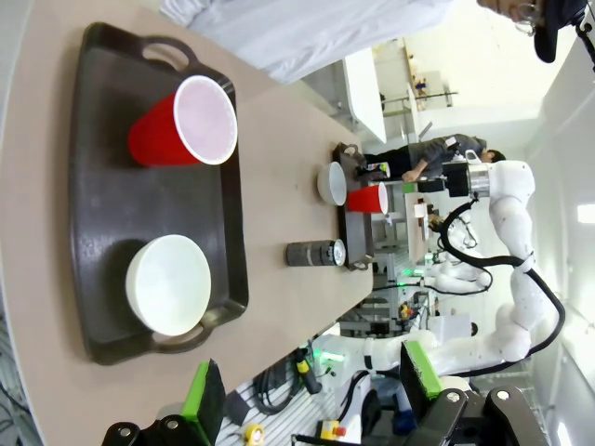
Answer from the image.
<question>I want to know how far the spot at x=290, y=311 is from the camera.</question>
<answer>74.7 cm</answer>
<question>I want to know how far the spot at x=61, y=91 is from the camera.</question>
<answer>28.9 cm</answer>
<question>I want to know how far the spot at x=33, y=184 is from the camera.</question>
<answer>26.8 cm</answer>
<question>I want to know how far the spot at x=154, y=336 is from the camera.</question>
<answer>39.1 cm</answer>
